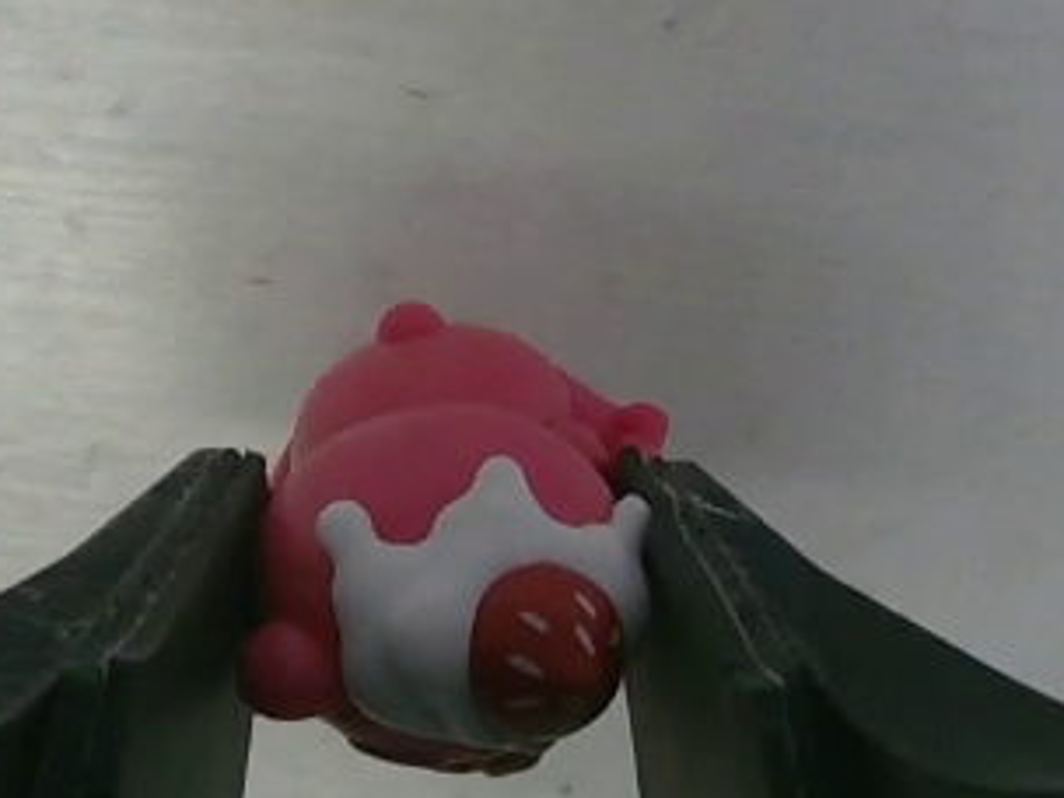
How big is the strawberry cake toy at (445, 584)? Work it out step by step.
Actual size ≈ 4.1 cm
Endpoints: (386, 756), (527, 349)
Size in the image = sqrt((527 - 386)^2 + (756 - 349)^2) = 431 px
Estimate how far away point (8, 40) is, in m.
0.176
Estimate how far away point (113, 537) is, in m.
0.113
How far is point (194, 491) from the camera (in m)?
0.129
